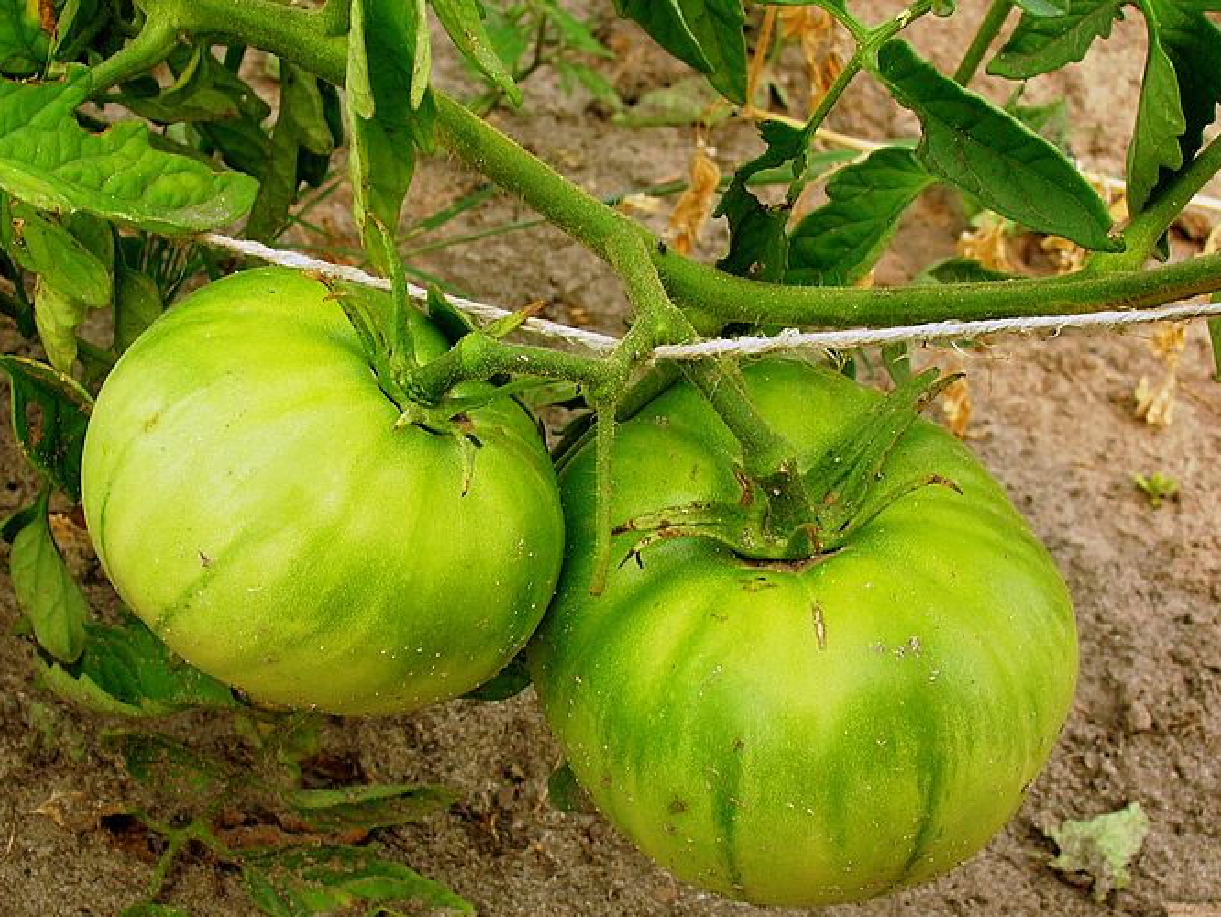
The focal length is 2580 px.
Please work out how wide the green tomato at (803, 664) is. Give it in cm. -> 9.0 cm.
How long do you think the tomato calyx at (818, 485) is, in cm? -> 6.6 cm.
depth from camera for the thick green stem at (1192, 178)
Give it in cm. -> 47.6 cm.
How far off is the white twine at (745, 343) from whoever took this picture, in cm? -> 43.7 cm.
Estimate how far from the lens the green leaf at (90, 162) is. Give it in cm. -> 43.0 cm.
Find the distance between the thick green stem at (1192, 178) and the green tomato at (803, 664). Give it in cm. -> 12.4 cm.
